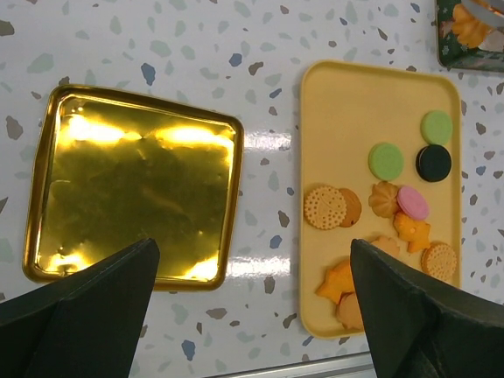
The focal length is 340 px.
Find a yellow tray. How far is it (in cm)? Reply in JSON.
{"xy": [356, 106], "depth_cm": 39.5}
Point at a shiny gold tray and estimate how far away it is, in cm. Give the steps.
Location: (132, 167)
Opposite edges: (33, 180), (235, 204)
Span in pixels = sqrt((235 - 33)^2 + (204 - 180)^2) = 203 px
True span ≈ 18.1 cm
Distance = focal length * true span / span in pixels = 340 * 18.1 / 203 = 30.3 cm
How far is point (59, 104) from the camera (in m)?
0.300
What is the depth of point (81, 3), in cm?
30.9
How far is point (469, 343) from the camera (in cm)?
6.2
